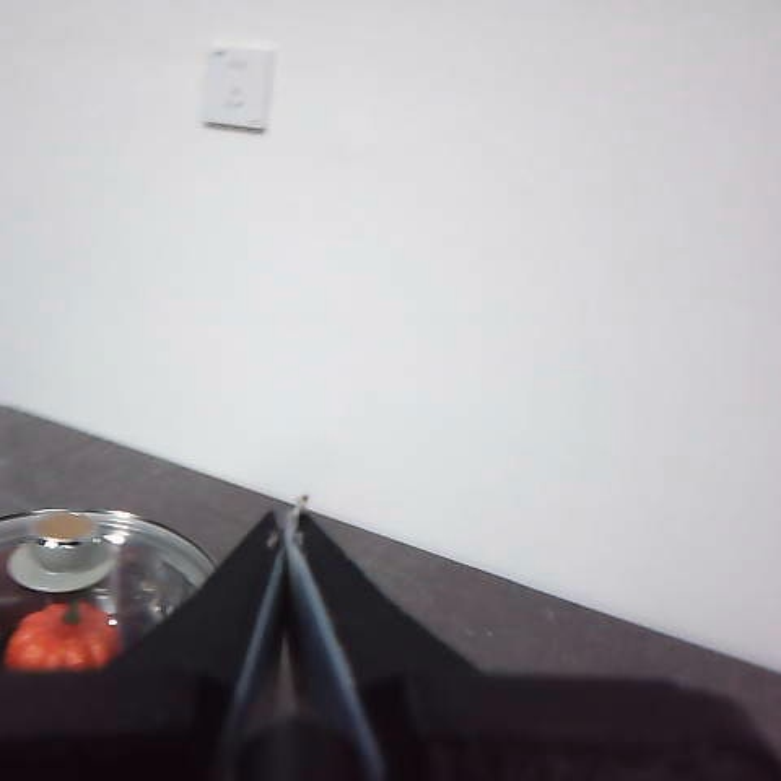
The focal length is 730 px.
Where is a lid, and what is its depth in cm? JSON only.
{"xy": [47, 591], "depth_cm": 48.4}
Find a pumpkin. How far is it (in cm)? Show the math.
Position in the image: (64, 640)
Endpoints: (12, 636), (119, 636)
Apparent span = 119 - 12 = 107 px
Actual span ≈ 7.7 cm
Distance from the camera = focal length × actual span / apparent span = 730 × 7.7 / 107 = 52.5 cm
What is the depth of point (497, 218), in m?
0.771
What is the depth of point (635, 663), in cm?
73.7
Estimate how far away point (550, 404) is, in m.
0.795
